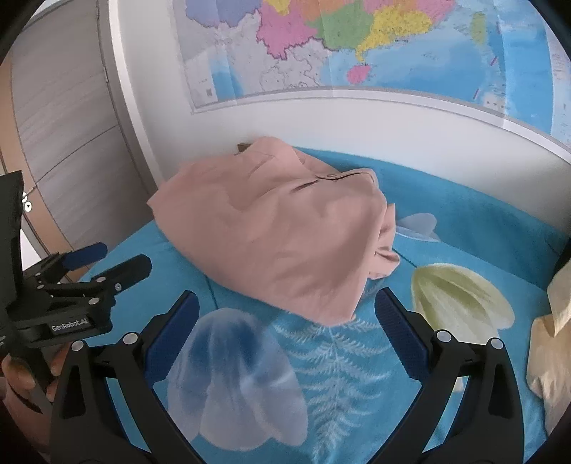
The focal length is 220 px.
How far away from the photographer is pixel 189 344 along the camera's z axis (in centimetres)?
17.6

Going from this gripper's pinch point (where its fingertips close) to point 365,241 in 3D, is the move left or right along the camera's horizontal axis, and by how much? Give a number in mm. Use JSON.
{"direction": "right", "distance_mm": 64}

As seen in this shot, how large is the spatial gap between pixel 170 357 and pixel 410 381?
16.4 centimetres

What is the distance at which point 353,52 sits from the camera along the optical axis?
0.212 meters

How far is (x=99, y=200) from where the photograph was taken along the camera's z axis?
89.4cm

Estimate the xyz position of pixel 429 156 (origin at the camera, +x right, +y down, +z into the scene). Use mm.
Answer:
(192, -98, 235)

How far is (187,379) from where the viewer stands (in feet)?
0.482

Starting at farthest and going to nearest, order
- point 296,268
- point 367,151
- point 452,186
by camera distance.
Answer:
point 367,151 → point 452,186 → point 296,268

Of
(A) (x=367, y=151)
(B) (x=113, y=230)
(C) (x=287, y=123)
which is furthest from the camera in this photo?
(B) (x=113, y=230)

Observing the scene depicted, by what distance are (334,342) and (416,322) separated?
105 mm

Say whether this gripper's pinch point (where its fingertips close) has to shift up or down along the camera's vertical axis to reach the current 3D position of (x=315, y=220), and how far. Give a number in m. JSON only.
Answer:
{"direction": "up", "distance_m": 0.045}

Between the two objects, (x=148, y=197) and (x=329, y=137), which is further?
(x=148, y=197)

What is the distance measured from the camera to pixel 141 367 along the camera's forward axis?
2.02 inches

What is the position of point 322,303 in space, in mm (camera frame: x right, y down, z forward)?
(26, 53, 150)

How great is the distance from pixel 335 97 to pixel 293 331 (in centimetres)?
31.1

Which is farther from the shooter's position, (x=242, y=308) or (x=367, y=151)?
(x=367, y=151)

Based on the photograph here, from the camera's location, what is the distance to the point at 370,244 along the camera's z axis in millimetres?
167

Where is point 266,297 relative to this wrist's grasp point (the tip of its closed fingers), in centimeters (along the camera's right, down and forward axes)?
(-1.7, 2.0, 4.6)

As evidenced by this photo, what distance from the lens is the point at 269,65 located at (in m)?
0.308

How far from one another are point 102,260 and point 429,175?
22.15 inches

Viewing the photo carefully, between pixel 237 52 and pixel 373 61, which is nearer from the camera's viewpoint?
pixel 373 61

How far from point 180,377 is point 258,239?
15.2 cm

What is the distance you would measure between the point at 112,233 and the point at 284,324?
1345mm

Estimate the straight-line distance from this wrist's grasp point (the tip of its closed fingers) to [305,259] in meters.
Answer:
0.053

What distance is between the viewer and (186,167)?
14.94 inches

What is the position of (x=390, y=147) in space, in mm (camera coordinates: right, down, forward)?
(148, -117, 271)

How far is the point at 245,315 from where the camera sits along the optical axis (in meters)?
0.195
